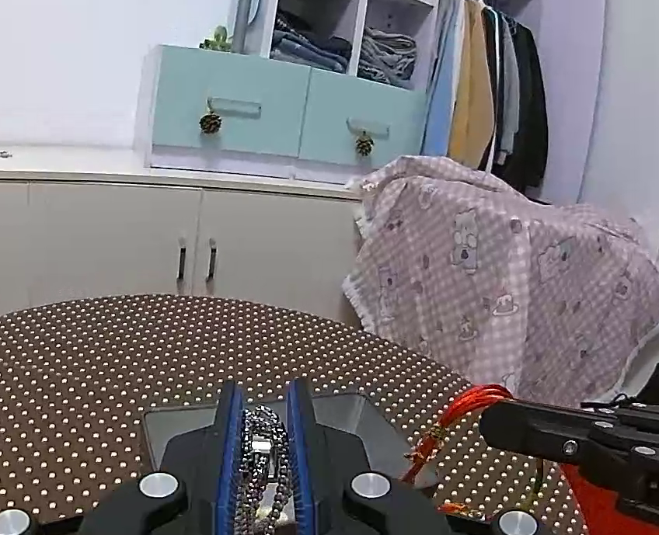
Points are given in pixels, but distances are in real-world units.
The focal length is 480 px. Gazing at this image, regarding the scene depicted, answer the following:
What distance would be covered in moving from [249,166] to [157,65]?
33.1 cm

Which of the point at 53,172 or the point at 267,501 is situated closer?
the point at 267,501

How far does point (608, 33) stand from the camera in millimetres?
1265

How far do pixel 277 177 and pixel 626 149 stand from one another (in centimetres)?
109.1

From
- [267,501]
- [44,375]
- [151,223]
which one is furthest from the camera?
[151,223]

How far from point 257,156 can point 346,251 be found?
32.4 cm

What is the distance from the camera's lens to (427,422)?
0.396 m

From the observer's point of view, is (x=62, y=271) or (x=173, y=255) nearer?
(x=62, y=271)

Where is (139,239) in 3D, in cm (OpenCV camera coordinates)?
(-40.3, -6.1, 96.8)

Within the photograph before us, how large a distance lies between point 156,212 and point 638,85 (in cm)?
145.0

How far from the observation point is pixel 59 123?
1184 millimetres

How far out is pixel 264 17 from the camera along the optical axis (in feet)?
3.433

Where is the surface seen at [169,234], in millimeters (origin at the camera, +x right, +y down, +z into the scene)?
(-343, -72, 996)

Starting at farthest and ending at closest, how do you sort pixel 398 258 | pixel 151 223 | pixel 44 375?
pixel 398 258, pixel 151 223, pixel 44 375

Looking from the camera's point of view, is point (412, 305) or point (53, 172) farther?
point (412, 305)

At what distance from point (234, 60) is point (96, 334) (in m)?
0.811

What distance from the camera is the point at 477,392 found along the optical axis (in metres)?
0.185

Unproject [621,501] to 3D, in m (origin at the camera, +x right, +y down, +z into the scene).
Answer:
(0.085, 0.064, 0.105)

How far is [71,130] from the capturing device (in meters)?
1.208

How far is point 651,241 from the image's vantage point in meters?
1.226

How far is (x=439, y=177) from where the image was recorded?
120.0 centimetres

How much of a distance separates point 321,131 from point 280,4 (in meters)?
0.535

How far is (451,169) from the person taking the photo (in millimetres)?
1218
